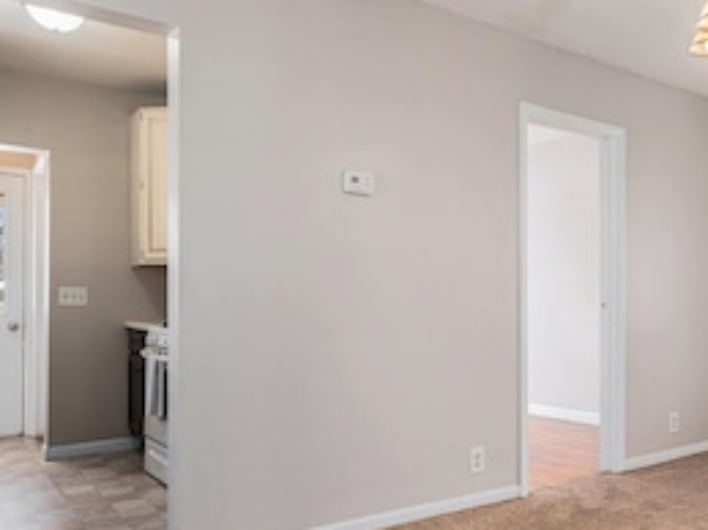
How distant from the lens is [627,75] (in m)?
4.69

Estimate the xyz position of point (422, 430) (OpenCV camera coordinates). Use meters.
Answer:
(0.36, 0.84, 3.76)

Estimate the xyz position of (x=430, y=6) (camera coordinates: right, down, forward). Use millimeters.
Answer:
(424, -1308, 3914)

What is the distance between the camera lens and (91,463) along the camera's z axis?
18.1 feet

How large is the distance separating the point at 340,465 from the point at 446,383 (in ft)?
2.32

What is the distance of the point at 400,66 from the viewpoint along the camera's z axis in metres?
3.81

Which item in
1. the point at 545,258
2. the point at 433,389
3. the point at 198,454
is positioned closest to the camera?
the point at 198,454

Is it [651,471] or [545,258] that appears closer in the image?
[651,471]

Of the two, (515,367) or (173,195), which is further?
(515,367)

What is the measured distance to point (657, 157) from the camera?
4.81 m

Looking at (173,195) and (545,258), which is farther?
(545,258)

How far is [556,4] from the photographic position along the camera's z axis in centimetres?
374

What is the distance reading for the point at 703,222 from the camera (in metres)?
5.03

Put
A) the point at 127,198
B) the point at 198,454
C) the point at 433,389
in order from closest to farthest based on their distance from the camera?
the point at 198,454 → the point at 433,389 → the point at 127,198

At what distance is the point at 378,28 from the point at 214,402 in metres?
1.91

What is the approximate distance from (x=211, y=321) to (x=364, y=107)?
1.24 m

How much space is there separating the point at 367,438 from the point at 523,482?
1.05 metres

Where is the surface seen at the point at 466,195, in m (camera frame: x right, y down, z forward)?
(0.62, -0.37, 3.97)

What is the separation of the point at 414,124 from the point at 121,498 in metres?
2.62

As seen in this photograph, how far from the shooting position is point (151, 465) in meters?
5.00

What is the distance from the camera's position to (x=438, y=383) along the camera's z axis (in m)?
3.82

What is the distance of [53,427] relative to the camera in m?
5.66

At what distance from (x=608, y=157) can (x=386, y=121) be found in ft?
5.72
